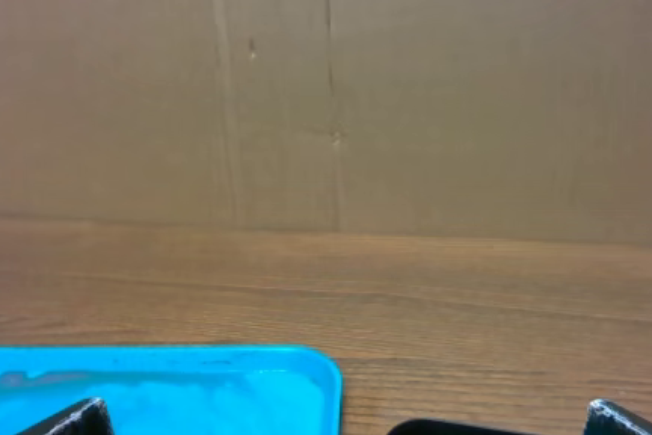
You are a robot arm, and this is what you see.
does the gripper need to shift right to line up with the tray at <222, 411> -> no
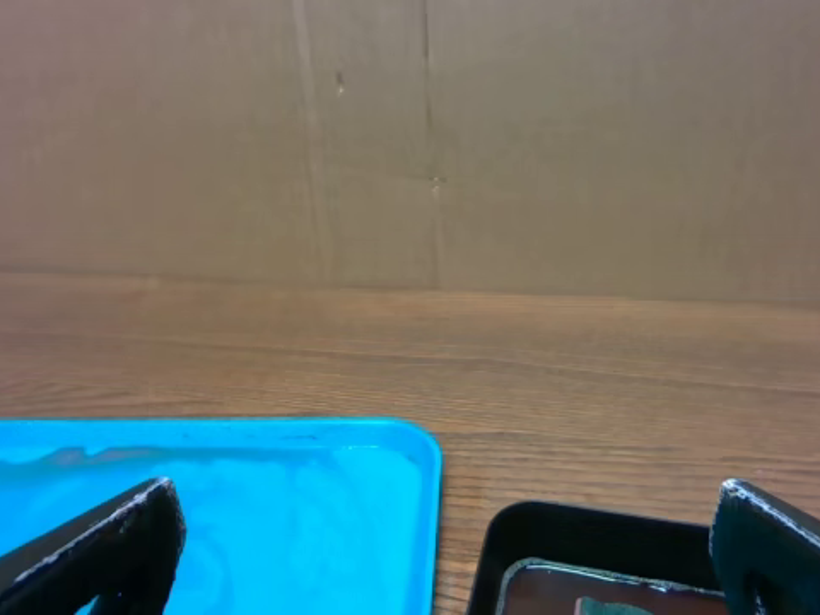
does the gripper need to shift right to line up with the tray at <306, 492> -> no
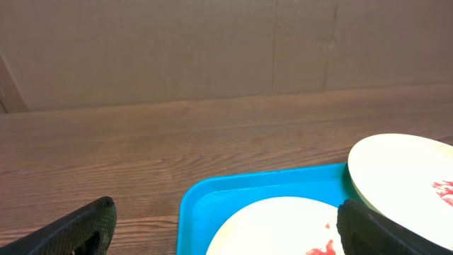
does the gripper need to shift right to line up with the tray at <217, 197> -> no
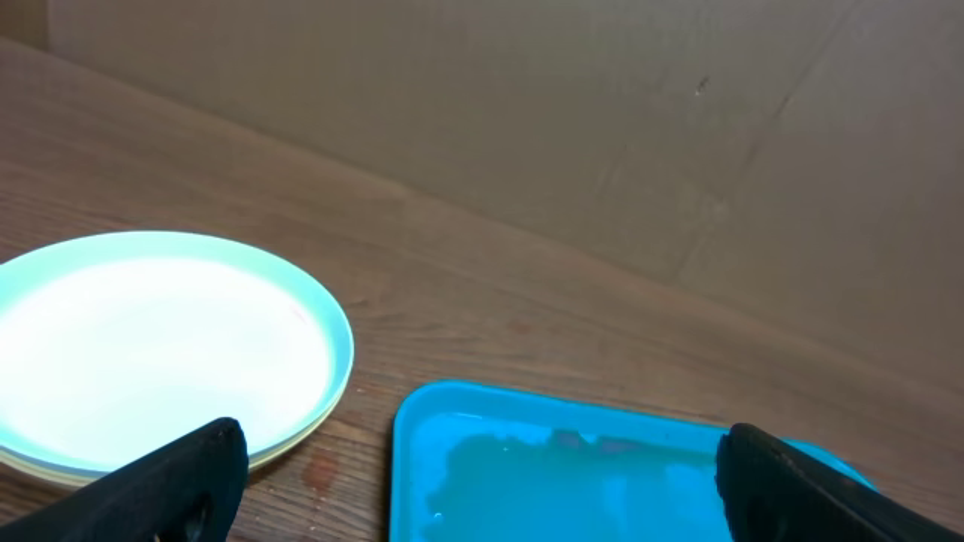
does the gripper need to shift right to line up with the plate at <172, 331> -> no
